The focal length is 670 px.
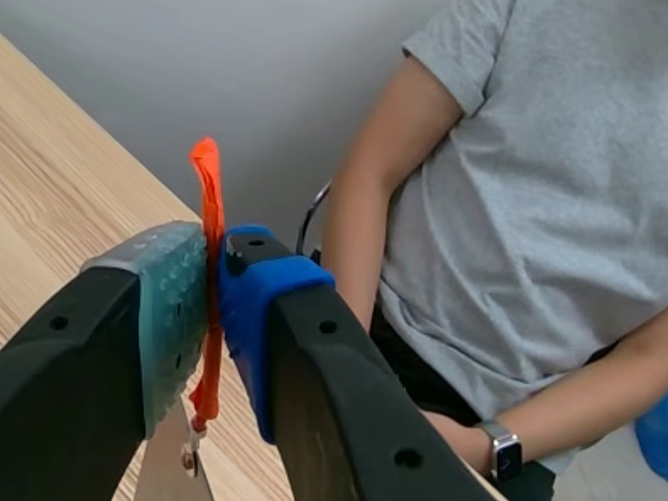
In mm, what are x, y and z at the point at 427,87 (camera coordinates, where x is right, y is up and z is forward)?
(108, 192, 786)

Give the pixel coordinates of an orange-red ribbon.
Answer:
(213, 229)

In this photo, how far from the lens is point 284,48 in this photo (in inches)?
37.20

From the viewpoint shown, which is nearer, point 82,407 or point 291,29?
point 82,407

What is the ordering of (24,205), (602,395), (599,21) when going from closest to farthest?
1. (24,205)
2. (599,21)
3. (602,395)

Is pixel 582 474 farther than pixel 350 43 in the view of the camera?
Yes

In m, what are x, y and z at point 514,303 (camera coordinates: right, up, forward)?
(0.206, -0.061, 0.780)

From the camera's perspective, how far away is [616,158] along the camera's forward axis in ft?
2.449

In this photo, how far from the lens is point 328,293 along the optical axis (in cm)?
10.1

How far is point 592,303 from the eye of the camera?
0.800m

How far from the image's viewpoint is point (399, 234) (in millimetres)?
846

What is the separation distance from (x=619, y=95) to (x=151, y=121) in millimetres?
645

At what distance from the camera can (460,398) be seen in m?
0.790

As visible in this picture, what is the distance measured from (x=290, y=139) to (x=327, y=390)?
3.299ft

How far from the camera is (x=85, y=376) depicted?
0.274 feet

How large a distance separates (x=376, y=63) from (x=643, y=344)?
20.51 inches

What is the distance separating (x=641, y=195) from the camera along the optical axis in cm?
75.1

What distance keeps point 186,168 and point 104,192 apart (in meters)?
0.489

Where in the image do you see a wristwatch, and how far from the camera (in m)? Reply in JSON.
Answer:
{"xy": [503, 454], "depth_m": 0.730}
